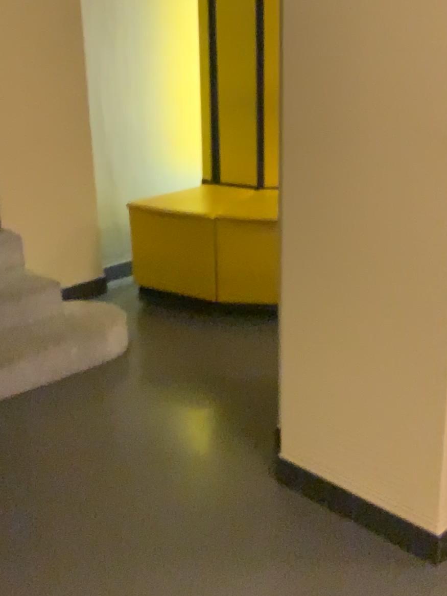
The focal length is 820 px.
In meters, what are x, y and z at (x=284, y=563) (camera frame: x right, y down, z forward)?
(0.16, 0.70, 2.17)

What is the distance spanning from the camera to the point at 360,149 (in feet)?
6.62

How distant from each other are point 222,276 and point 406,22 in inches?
85.2

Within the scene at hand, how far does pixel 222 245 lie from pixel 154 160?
37.9 inches

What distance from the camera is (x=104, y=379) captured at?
10.8 ft

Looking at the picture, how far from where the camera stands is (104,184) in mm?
4285

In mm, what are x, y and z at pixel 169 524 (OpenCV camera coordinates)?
(-155, 652, 2346)

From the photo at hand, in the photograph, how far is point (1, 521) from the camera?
2377 mm

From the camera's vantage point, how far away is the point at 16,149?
380cm

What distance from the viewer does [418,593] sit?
2045 millimetres

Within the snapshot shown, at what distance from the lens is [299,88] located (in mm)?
2094

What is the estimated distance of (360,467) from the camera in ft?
7.48

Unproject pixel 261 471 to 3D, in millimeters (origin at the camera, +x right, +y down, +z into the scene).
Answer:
(120, 549, 2602)

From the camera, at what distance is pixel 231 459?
8.78 ft

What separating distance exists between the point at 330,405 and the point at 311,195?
0.59 meters
